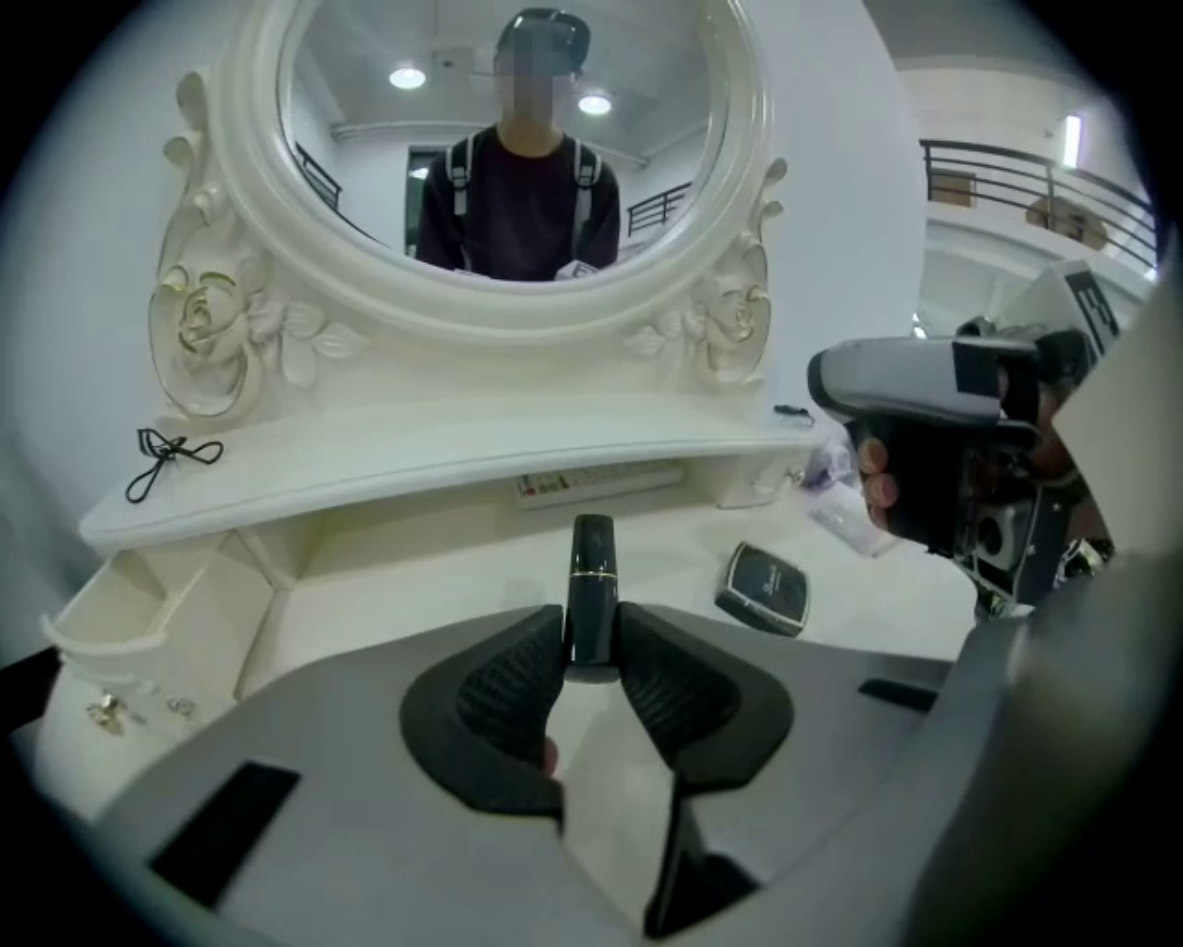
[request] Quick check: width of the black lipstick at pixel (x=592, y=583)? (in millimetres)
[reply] 19 mm
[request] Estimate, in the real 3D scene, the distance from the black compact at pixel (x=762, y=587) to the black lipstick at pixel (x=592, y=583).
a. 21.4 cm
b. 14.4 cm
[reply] b.
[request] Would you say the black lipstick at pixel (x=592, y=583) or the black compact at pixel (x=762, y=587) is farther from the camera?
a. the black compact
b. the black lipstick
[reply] a.
